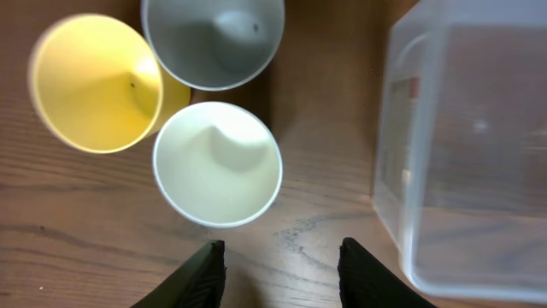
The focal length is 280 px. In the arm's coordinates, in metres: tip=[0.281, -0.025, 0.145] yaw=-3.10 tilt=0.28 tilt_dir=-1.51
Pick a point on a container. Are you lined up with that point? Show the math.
Container: at (460, 180)
Where the gripper would land: (275, 189)
Error right in the image ≈ 0.165 m
Error up in the image ≈ -0.016 m (measured in the arm's xy plane; from this camera angle, the point appears above the landing spot)
Image right, in the arm's axes = (cos(yaw), sin(yaw)) = (cos(-3.10), sin(-3.10)) = (-0.999, -0.042)
Image up, in the arm's axes = (-sin(yaw), cos(yaw)) = (0.042, -0.999)
Move = error right × image right + error up × image up = 0.165 × (-0.999, -0.042) + (-0.016) × (0.042, -0.999) = (-0.166, 0.009) m
Target = tip + move = (0.281, -0.025) + (-0.166, 0.009) = (0.115, -0.016) m
Length of the move = √((-0.166)² + 0.009²) = 0.166 m
Lined up (within 0.02 m)? 0.166 ≥ 0.02, so no
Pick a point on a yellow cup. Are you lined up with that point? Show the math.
Yellow cup: at (107, 97)
Where the gripper would land: (275, 189)
Error right in the image ≈ -0.129 m
Error up in the image ≈ 0.055 m
Image right, in the arm's axes = (cos(yaw), sin(yaw)) = (cos(-3.10), sin(-3.10)) = (-0.999, -0.042)
Image up, in the arm's axes = (-sin(yaw), cos(yaw)) = (0.042, -0.999)
Move = error right × image right + error up × image up = -0.129 × (-0.999, -0.042) + 0.055 × (0.042, -0.999) = (0.131, -0.050) m
Target = tip + move = (0.281, -0.025) + (0.131, -0.050) = (0.412, -0.075) m
Length of the move = √(0.131² + (-0.050)²) = 0.140 m
Lined up (within 0.02 m)? 0.140 ≥ 0.02, so no
